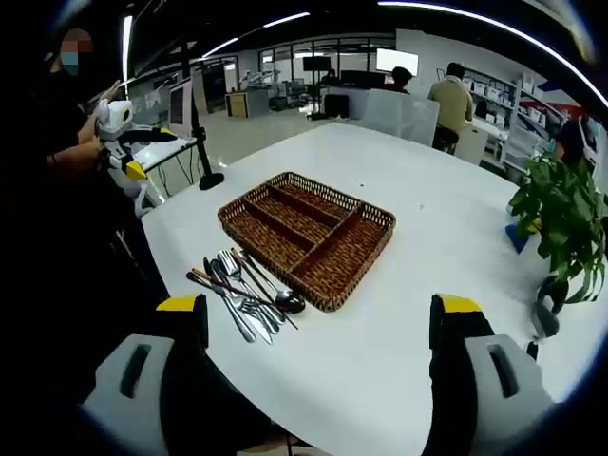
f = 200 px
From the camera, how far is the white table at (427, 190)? It's roughly 24.4 in from the lens.
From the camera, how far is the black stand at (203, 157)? It's roughly 32.4 in from the lens.
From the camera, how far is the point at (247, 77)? It's roughly 181.3 in from the lens.
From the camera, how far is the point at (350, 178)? It's roughly 25.9 in from the lens.
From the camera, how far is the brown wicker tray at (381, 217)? It's roughly 18.1 in from the lens.
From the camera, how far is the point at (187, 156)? It's roughly 113.1 in from the lens.
